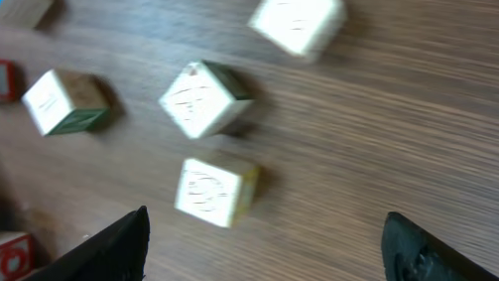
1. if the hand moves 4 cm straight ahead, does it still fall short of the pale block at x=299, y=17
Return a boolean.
True
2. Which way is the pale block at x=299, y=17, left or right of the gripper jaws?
Right, judging by the image.
